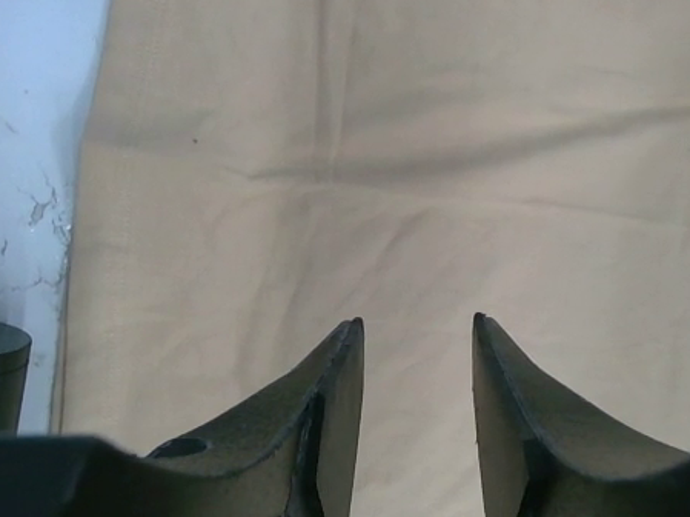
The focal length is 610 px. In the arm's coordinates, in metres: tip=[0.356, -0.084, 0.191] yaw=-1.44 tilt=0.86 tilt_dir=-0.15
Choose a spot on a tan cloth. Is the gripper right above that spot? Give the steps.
Tan cloth: pixel (408, 119)
Spot straight below the gripper: (314, 271)
Gap right in the picture ≈ 0.051 m
Gap up in the picture ≈ 0.081 m
Picture right, in the arm's axes = (cos(yaw), sin(yaw)) = (cos(-1.44), sin(-1.44)) = (0.130, -0.991)
Picture up, in the arm's axes = (-sin(yaw), cos(yaw)) = (0.991, 0.130)
Move = gap right · picture right + gap up · picture up = 0.051 · (0.130, -0.991) + 0.081 · (0.991, 0.130) = (0.087, -0.040) m
Target = tip + move = (0.356, -0.084) + (0.087, -0.040) = (0.443, -0.124) m
Distance to move = √(0.087² + (-0.040)²) = 0.096 m
Lined up (within 0.02 m)? 0.096 ≥ 0.02, so no
